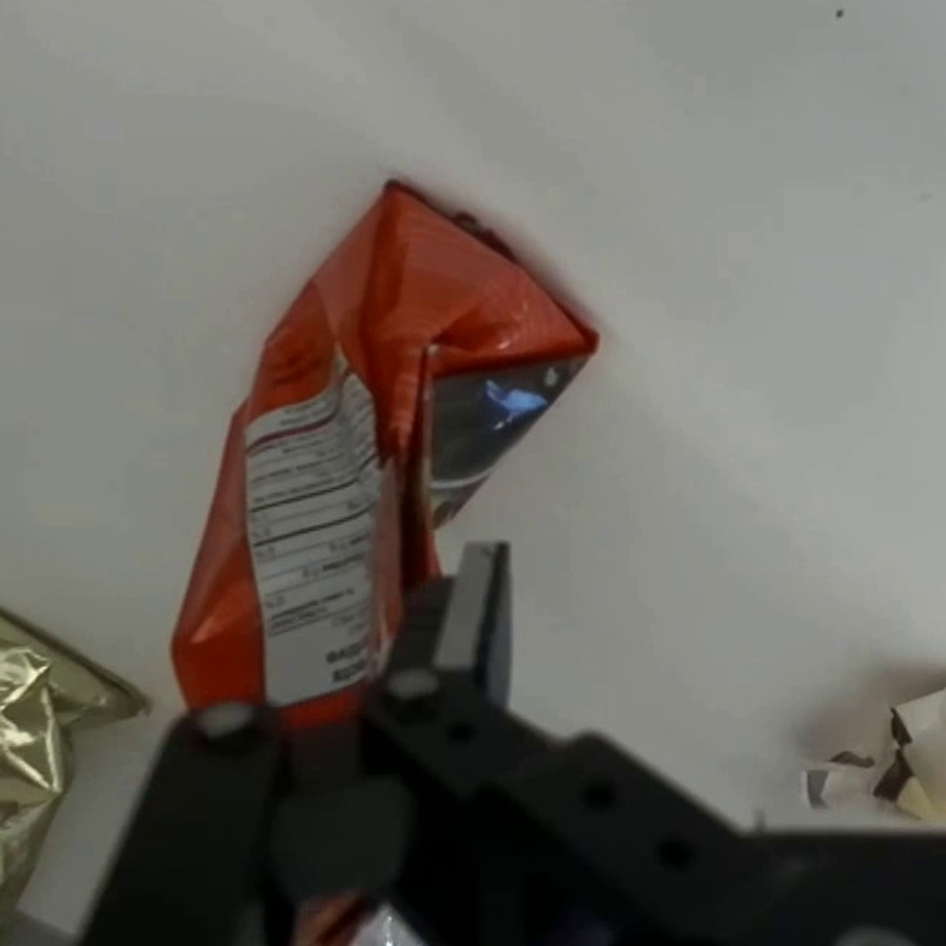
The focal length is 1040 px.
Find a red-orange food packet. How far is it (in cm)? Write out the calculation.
Pixel: (426, 351)
Edge pixels: (189, 705), (497, 244)
Apparent span = √((497 - 189)² + (705 - 244)²) = 554 px
Physical span ≈ 13.0 cm
Depth = focal length · physical span / apparent span = 1040 · 13.0 / 554 = 24.4 cm
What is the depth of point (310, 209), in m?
0.275
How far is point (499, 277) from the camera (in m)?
0.242
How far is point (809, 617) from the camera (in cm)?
35.8
